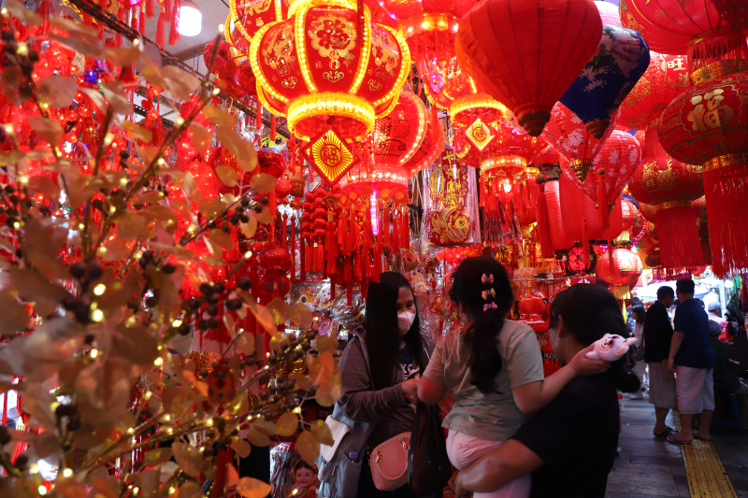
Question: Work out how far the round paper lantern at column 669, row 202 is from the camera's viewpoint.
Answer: 2.99 m

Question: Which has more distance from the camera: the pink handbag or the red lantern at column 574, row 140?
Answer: The red lantern

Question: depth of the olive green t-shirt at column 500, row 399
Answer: 1.58 m

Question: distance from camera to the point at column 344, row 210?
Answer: 2.42 m

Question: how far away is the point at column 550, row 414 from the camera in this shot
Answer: 1.49 m

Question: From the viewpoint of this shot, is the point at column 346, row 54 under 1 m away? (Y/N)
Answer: N

